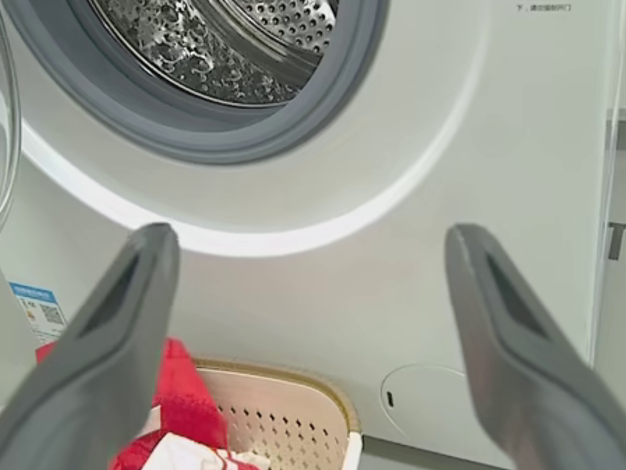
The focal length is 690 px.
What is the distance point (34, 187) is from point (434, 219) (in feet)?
1.26

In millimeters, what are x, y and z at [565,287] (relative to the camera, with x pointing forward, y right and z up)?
(488, 176, -37)

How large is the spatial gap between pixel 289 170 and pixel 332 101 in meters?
0.08

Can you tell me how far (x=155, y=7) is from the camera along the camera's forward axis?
55.9 cm

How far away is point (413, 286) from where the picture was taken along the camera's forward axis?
540 mm

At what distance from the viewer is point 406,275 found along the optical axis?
0.54m

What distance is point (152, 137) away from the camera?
1.874ft

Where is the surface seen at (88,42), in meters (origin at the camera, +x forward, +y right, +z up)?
(0.575, -0.194, 0.165)

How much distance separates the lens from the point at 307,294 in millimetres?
587

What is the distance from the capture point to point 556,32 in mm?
397

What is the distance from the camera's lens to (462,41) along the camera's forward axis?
0.44 metres

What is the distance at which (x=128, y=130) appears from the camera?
572mm

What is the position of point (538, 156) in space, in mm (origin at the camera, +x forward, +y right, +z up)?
(443, 143, 50)

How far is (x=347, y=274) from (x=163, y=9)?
26.7 centimetres

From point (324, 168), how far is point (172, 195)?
5.99 inches

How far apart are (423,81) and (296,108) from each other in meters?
0.10

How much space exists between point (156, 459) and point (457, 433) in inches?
10.65

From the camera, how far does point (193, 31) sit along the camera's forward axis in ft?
1.83
